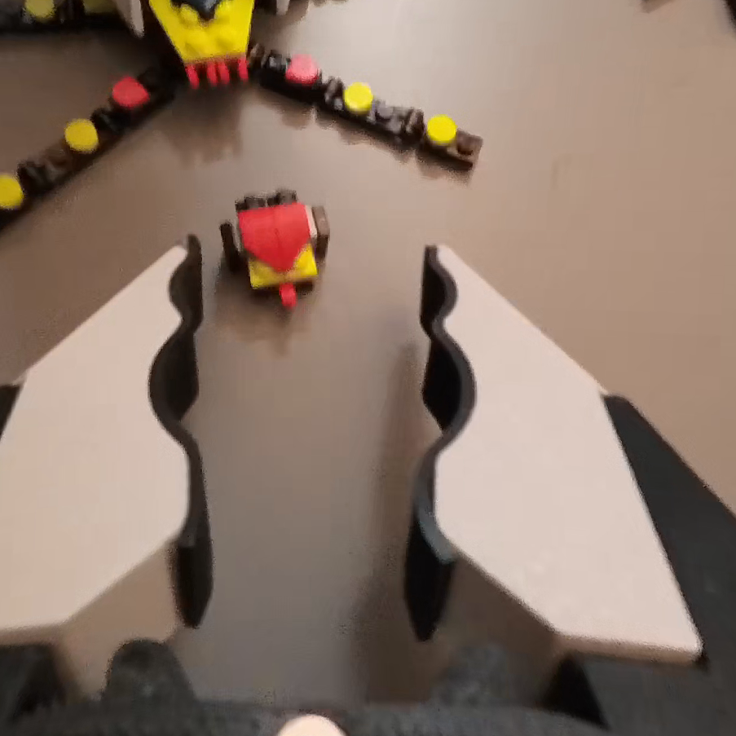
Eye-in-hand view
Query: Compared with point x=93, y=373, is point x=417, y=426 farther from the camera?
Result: yes
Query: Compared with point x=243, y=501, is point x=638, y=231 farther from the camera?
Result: yes
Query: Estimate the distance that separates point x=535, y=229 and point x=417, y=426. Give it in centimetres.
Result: about 6.4 centimeters
